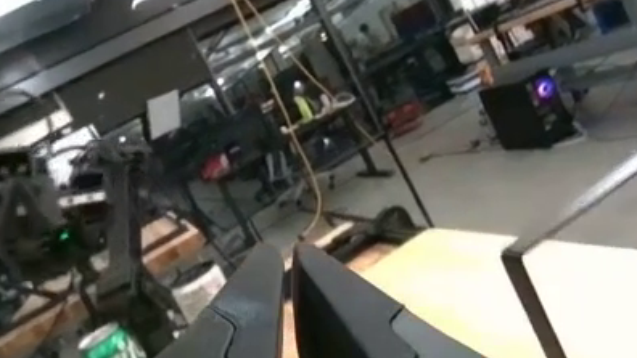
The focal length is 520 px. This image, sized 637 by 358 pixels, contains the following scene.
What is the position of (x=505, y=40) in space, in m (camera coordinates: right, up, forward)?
(1.212, 0.908, 3.600)

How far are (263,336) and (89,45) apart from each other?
4224 mm

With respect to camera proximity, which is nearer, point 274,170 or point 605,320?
point 605,320

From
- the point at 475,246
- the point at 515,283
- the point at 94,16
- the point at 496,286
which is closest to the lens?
the point at 515,283

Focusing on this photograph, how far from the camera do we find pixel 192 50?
3922 millimetres

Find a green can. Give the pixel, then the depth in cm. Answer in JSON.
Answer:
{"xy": [113, 352], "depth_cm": 62.1}

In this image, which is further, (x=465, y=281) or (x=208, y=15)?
(x=208, y=15)

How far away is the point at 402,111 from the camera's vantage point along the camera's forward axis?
13.813 ft

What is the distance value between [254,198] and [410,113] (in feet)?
4.645

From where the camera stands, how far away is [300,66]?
13.356 feet

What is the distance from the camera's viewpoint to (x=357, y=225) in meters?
0.958

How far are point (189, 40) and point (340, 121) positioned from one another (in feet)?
4.344

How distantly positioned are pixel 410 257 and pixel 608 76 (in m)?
3.536

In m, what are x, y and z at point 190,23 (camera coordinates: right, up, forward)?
(-0.986, 1.198, 3.903)

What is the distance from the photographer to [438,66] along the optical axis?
4.260m

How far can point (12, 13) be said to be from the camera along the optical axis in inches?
138.97

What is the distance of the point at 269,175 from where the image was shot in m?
3.866

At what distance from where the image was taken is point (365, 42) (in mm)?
4132
